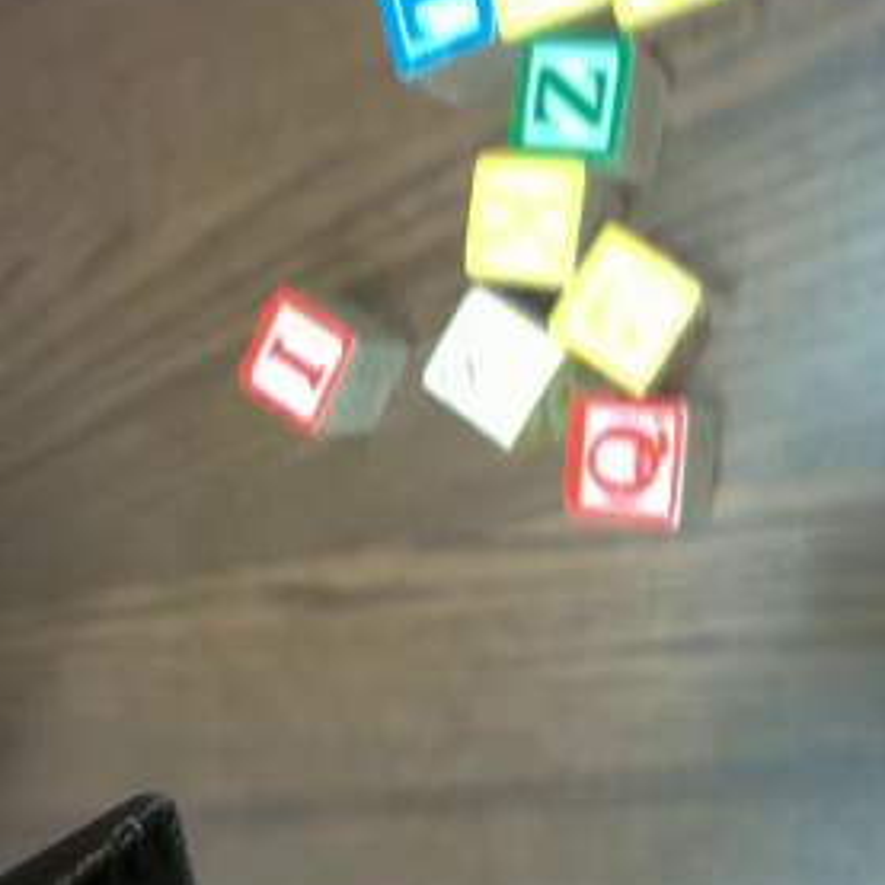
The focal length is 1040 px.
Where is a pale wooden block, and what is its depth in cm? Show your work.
Pixel: (324, 365)
Opposite edges: (256, 338), (388, 395)
Apparent size = √((388 - 256)² + (395 - 338)²) = 144 px
Physical size ≈ 3.9 cm
Depth = focal length × physical size / apparent size = 1040 × 3.9 / 144 = 28.2 cm
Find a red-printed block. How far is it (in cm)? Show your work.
Pixel: (634, 436)
Opposite edges: (633, 525), (644, 401)
Apparent size = √((644 - 633)² + (525 - 401)²) = 124 px
Physical size ≈ 3.0 cm
Depth = focal length × physical size / apparent size = 1040 × 3.0 / 124 = 25.2 cm
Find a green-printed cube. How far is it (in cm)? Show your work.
Pixel: (592, 81)
Opposite edges: (517, 88), (662, 114)
Apparent size = √((662 - 517)² + (114 - 88)²) = 147 px
Physical size ≈ 3.7 cm
Depth = focal length × physical size / apparent size = 1040 × 3.7 / 147 = 26.2 cm
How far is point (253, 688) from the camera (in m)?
0.332
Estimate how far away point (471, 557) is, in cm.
30.3
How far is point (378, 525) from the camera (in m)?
0.313
